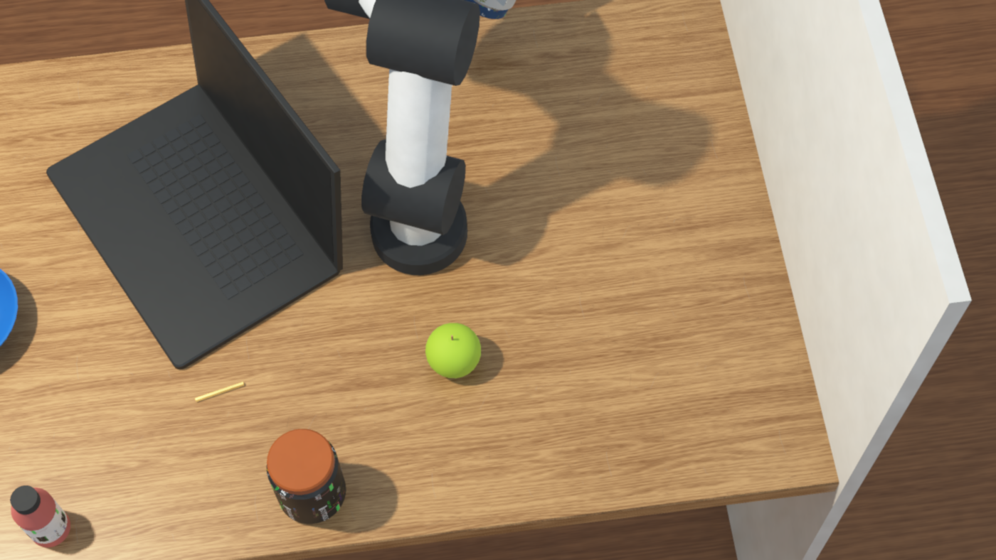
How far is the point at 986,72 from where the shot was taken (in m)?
2.90

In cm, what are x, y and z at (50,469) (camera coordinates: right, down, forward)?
(-53.4, 22.6, 177.3)

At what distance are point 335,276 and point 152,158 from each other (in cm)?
30.2

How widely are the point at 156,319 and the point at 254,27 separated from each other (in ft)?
4.11

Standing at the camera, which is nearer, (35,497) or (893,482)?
(35,497)

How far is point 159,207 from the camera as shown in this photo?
1.93 metres

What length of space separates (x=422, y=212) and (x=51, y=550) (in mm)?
585

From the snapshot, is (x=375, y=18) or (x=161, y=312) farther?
(x=161, y=312)

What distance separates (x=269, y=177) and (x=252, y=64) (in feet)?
0.69

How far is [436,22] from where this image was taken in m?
1.60

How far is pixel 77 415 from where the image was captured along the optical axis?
5.922ft

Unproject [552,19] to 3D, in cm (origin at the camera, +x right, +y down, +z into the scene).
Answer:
(7.6, -36.3, 207.2)

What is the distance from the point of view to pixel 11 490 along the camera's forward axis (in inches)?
69.35

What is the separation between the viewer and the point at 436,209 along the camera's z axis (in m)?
1.76

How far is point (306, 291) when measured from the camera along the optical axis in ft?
6.14

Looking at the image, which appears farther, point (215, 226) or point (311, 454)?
point (215, 226)

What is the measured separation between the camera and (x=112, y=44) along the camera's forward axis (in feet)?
9.70
